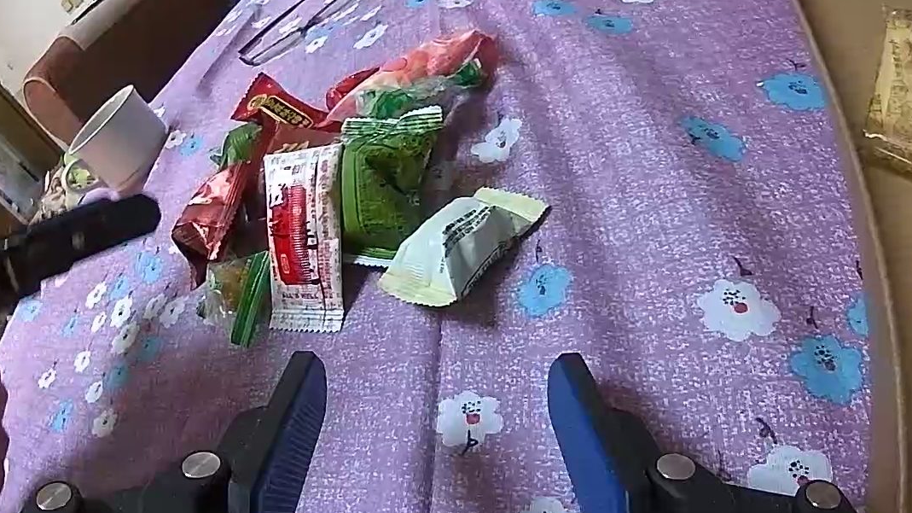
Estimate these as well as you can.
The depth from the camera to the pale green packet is 162 millimeters.
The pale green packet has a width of 25 millimeters.
